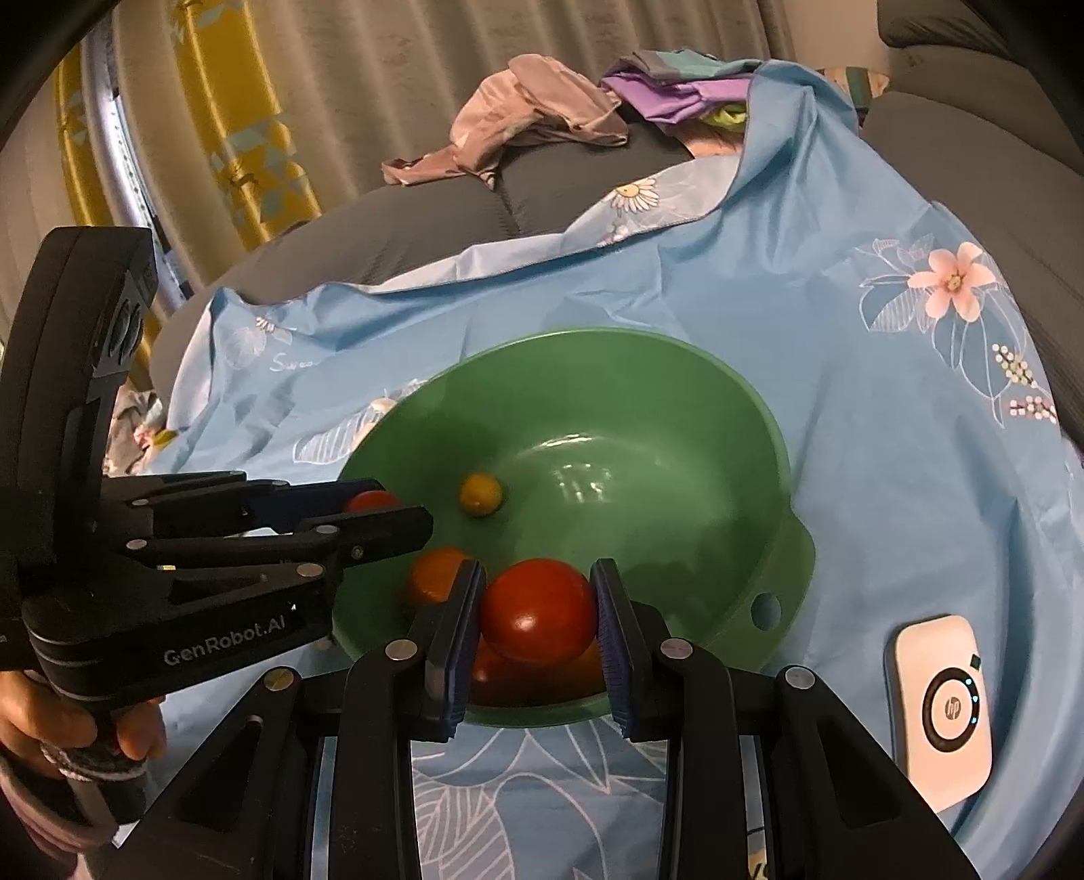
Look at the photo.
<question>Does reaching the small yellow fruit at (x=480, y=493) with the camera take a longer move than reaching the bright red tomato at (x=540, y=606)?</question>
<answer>Yes.</answer>
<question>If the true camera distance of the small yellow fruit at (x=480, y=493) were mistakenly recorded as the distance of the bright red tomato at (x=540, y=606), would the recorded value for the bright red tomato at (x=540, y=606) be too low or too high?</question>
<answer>Too high.</answer>
